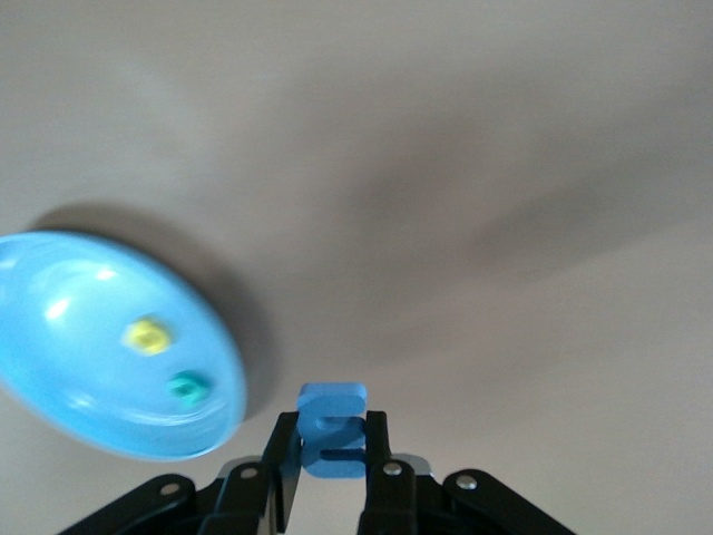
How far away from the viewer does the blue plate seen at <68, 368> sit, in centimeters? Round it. 33 cm
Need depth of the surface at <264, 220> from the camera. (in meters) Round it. 0.23 m
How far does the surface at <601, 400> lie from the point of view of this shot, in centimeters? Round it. 26 cm
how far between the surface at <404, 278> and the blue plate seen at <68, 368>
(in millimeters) 272 mm
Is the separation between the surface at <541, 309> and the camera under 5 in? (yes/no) No
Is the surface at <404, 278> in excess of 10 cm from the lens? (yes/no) Yes
